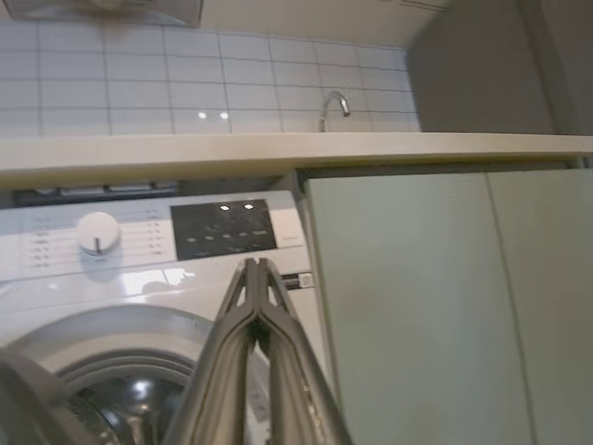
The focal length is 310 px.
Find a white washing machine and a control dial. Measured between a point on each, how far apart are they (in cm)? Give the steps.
White washing machine: at (84, 284), depth ≈ 38.8 cm
Control dial: at (97, 226), depth ≈ 39.5 cm
Offset across the image ≈ 7.5 cm
Depth offset = 39.5 - 38.8 = 0.7 cm
Total distance = √(offset across the image² + depth offset²) = √(7.5² + 0.7²) = 7.5 cm
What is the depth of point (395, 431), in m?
0.443
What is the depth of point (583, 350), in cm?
56.5
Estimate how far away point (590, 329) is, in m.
0.578
